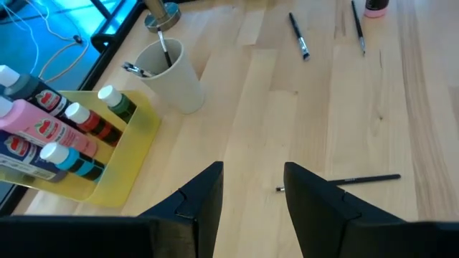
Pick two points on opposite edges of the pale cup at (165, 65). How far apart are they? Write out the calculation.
Actual span ~ 12.1 cm
Edge pixels: (145, 47), (203, 99)
Span in pixels = sqrt((203 - 145)**2 + (99 - 47)**2) = 78 px
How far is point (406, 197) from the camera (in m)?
0.252
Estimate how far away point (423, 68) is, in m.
0.321
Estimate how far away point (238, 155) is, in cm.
34.1
